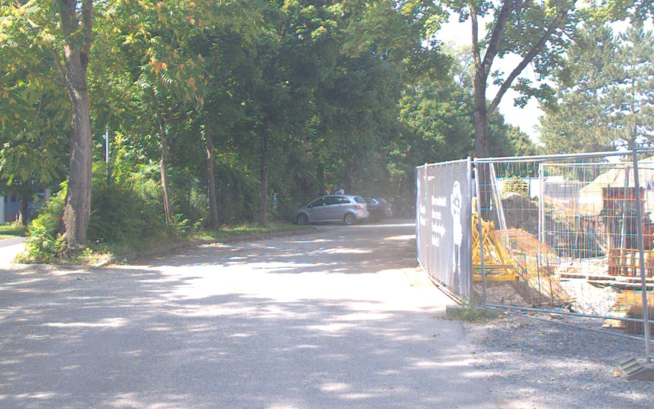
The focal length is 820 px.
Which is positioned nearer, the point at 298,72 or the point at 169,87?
the point at 169,87

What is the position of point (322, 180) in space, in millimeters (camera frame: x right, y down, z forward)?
(-290, -1367, 49194)

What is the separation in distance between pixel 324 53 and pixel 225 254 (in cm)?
1027

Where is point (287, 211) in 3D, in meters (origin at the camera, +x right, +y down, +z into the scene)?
(-2.27, 0.38, 47.50)

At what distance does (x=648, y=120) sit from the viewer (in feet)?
236

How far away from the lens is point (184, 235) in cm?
2468

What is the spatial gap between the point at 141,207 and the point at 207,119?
5536mm

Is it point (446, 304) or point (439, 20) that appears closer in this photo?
point (446, 304)

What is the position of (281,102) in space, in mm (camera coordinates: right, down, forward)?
(-1815, -3875, 32446)

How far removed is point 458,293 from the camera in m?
11.7

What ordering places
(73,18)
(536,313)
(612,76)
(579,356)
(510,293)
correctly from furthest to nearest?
(612,76), (73,18), (510,293), (536,313), (579,356)

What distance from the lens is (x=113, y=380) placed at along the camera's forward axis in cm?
679

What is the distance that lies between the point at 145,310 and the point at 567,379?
6.00 m

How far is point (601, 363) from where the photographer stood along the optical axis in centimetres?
774

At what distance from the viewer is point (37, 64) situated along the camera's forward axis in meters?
17.5

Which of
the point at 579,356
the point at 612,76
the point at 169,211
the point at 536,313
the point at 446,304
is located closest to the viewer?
the point at 579,356

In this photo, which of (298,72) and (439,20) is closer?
(439,20)

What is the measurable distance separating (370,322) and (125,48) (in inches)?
520

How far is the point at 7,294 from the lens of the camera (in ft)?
41.4

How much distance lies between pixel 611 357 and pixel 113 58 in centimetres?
1436

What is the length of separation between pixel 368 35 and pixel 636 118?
60.3 metres

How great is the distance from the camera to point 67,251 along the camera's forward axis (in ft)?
56.3

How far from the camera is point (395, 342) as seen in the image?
8.79 meters
